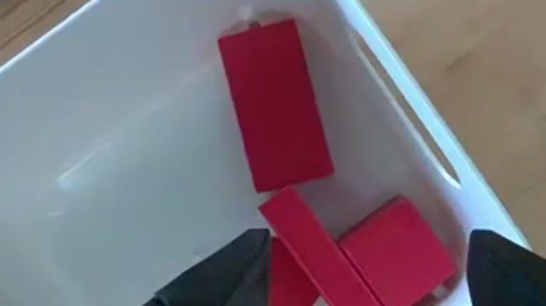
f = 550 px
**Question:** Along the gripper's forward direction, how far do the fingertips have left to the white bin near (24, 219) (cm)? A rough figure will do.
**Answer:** 11

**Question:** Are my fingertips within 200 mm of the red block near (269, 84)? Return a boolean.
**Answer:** True

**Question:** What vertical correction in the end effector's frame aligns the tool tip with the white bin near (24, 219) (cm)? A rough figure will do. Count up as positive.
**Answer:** -4

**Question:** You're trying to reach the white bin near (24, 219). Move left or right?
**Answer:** left

